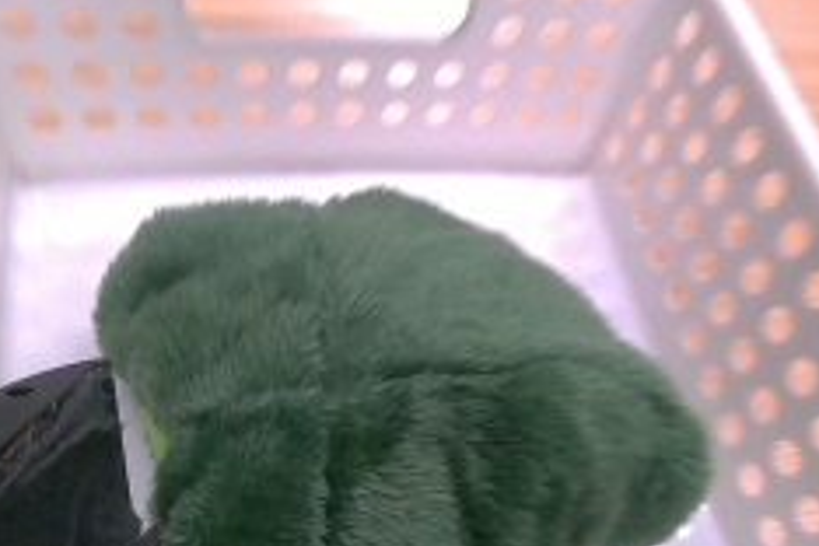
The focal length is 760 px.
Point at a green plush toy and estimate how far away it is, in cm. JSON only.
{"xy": [383, 481], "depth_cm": 13.6}
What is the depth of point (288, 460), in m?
0.14
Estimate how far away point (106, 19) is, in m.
0.20
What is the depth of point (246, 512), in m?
0.13
